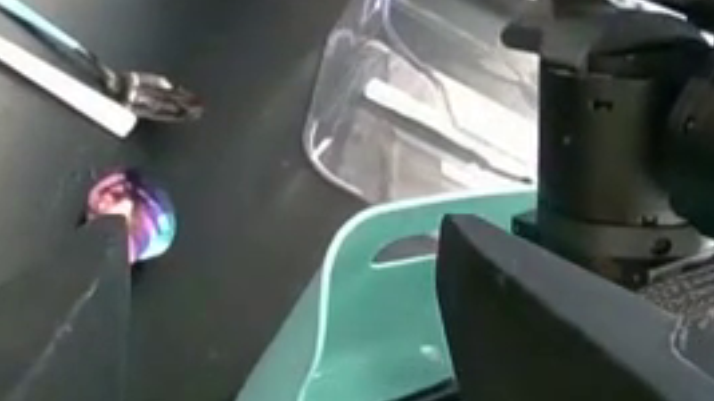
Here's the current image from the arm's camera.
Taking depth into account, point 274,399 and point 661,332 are twenty-six centimetres apart.
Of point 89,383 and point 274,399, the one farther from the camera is point 274,399.
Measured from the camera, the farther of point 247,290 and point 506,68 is point 506,68.
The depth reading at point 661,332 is eight centimetres.
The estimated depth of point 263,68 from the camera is fifty-three centimetres.
